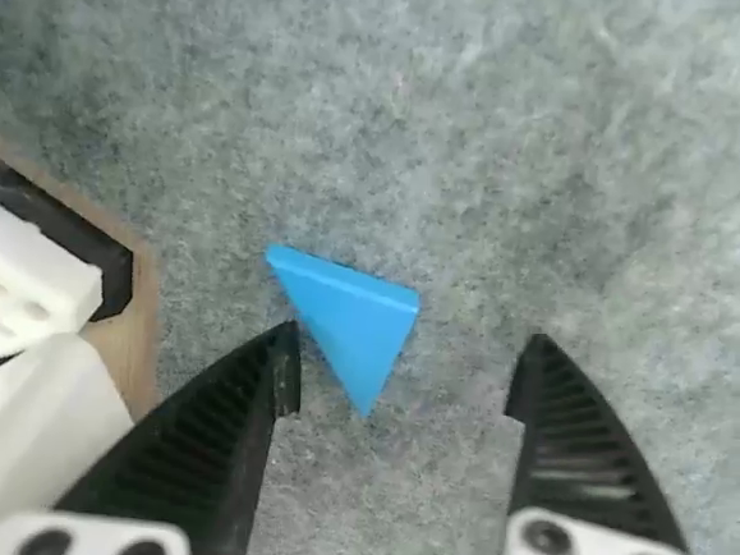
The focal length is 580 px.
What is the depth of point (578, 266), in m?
0.122
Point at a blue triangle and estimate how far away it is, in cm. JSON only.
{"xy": [359, 316], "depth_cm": 12.6}
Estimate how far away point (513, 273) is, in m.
0.124
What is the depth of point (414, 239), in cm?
12.1
